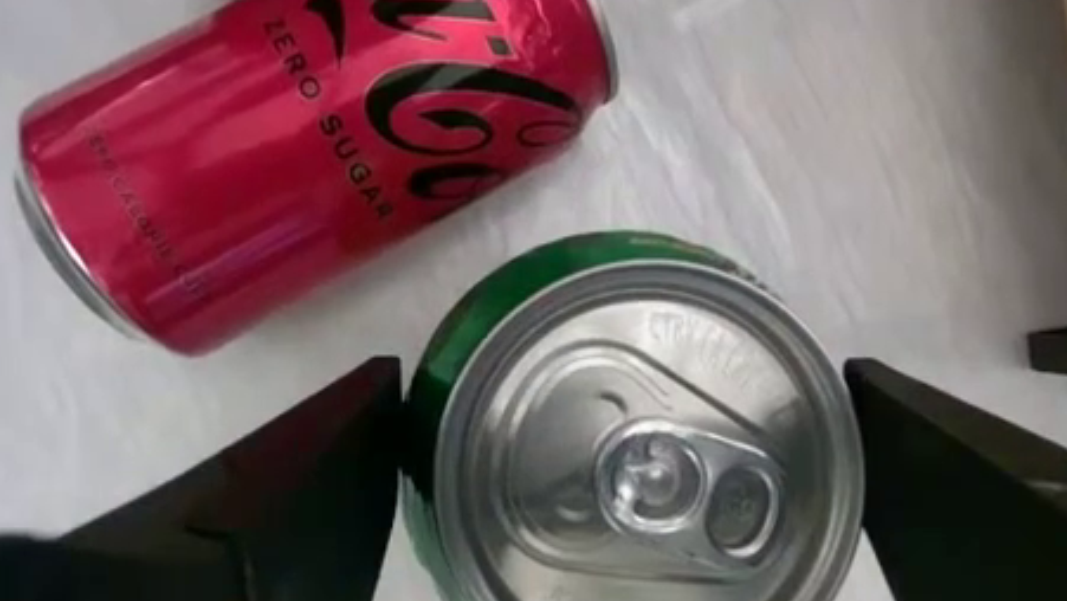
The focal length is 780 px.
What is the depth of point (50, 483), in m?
0.202
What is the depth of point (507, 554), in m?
0.092
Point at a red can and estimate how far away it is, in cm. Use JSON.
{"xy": [339, 107], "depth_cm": 15.0}
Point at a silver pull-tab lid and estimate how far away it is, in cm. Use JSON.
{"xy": [687, 483], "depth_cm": 9.4}
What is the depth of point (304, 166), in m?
0.153
